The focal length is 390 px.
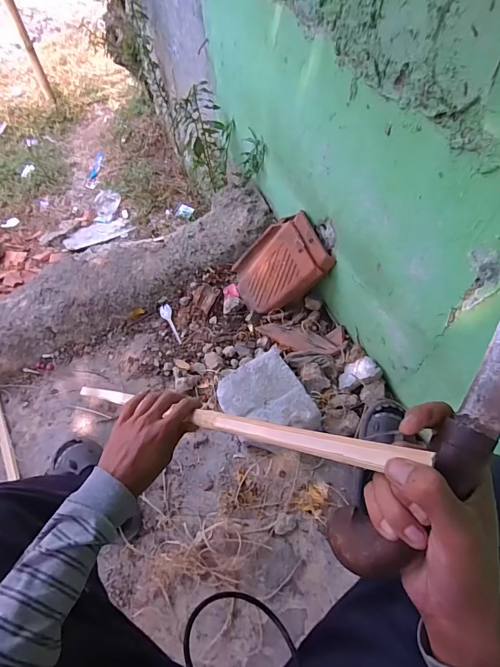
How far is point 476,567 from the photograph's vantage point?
0.233m

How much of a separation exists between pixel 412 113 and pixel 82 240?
188.9cm

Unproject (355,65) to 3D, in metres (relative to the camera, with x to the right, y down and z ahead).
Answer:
(0.186, -0.472, 0.694)

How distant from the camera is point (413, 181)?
26.36 inches

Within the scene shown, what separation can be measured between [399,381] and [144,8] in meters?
2.141

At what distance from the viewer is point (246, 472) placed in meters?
0.962

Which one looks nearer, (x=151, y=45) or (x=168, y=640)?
(x=168, y=640)

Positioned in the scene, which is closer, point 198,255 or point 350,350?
point 350,350

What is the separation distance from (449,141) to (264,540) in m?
0.843

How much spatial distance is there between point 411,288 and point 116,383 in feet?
2.731

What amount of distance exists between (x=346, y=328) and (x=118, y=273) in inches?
29.10

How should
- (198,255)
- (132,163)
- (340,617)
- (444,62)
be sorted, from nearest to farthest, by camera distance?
1. (340,617)
2. (444,62)
3. (198,255)
4. (132,163)

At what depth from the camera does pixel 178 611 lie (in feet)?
2.656

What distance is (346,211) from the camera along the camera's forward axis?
90.1 centimetres

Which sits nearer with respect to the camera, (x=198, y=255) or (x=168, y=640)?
(x=168, y=640)

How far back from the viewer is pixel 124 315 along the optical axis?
4.081 feet

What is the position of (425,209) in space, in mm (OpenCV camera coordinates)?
(299, -211, 666)

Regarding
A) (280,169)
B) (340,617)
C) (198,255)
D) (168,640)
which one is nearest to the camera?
(340,617)

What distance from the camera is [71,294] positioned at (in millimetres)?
1230

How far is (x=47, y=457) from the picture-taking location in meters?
1.021

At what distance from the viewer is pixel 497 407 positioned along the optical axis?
260mm

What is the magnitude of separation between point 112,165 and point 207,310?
72.91 inches

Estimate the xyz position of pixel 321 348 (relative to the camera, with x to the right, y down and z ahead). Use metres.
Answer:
(0.198, 0.043, 1.085)
